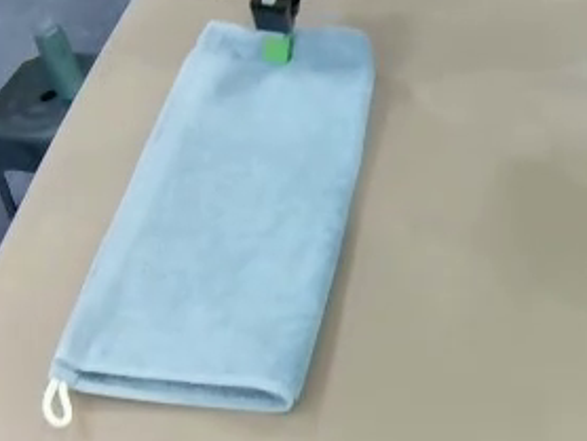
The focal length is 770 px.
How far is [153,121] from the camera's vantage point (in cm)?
65.8

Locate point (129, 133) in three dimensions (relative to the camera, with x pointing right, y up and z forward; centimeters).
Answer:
(-14.1, 7.5, 64.9)

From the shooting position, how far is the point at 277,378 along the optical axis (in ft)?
1.526

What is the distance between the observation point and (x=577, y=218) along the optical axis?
1.700ft

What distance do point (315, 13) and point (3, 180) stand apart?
3.539 ft

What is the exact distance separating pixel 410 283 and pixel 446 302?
28 mm

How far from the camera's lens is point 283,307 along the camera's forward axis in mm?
504

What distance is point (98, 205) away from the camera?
596mm

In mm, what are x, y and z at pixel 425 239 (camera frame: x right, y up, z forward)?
(91, -13, 524)

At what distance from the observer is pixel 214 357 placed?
0.486m

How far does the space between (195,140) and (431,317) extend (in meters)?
0.258

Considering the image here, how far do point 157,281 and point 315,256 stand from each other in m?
0.113

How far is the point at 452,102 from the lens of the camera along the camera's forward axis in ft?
2.018

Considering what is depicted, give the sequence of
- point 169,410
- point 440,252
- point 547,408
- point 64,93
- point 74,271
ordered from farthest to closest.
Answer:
point 64,93 > point 74,271 > point 440,252 > point 169,410 > point 547,408

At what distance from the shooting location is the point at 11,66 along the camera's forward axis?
7.768 ft

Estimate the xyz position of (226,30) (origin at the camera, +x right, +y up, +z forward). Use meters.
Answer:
(-0.065, 0.178, 0.703)

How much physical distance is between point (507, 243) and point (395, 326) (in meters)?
0.102

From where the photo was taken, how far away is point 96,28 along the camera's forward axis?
2.424m

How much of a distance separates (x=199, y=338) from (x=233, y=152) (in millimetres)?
172

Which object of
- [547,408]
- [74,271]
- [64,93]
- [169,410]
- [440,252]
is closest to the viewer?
[547,408]

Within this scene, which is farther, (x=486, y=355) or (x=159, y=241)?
(x=159, y=241)

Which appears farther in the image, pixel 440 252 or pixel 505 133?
pixel 505 133

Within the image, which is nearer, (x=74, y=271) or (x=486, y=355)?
(x=486, y=355)
